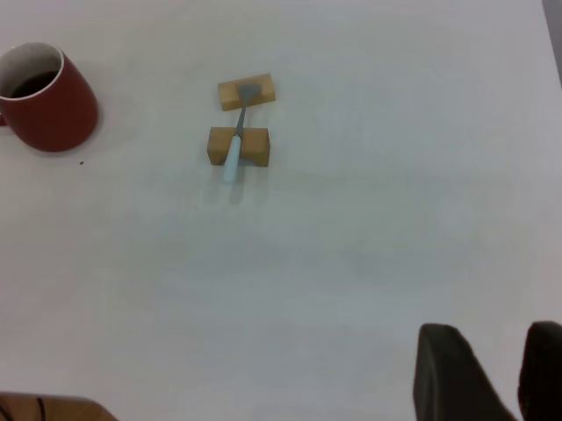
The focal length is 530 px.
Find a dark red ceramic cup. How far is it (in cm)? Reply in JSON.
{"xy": [54, 118], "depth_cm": 55.1}
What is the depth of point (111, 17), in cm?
68.9
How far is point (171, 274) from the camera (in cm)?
51.6
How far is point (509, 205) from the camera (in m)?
0.529
